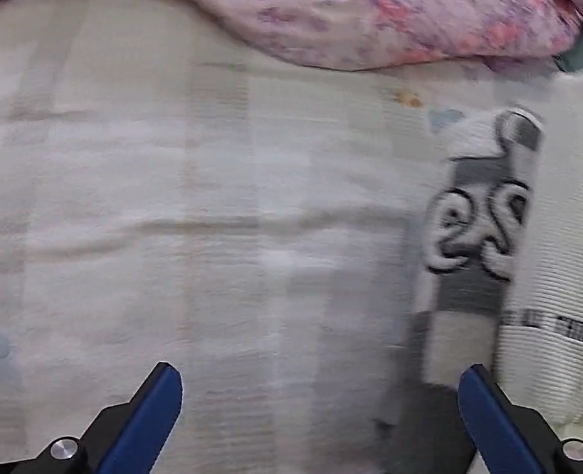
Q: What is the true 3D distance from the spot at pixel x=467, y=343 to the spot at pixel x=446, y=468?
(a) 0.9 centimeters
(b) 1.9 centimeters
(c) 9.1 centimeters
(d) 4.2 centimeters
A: c
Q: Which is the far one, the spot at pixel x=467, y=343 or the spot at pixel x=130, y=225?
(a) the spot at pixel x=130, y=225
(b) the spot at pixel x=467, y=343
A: a
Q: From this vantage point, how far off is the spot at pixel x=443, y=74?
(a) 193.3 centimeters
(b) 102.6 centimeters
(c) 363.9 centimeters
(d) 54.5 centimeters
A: d
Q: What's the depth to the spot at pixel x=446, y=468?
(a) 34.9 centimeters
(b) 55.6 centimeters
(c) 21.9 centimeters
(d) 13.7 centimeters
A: c
